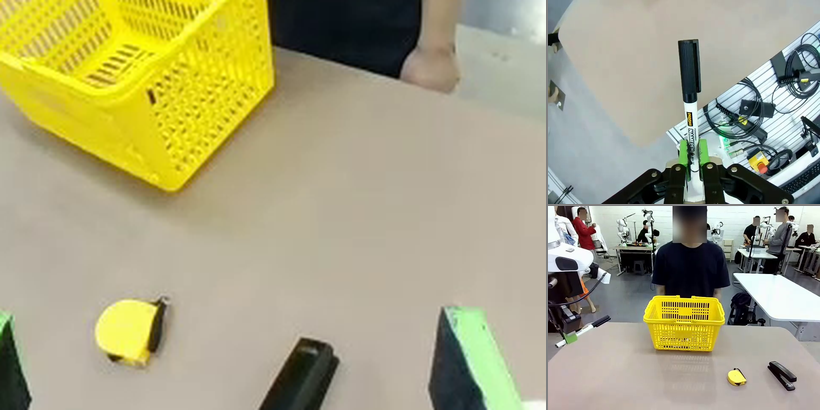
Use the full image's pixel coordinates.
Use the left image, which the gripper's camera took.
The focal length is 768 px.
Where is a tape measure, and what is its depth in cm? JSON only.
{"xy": [127, 330], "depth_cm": 70.3}
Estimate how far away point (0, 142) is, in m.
1.107
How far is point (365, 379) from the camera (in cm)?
62.3
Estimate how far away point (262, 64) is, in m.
0.874
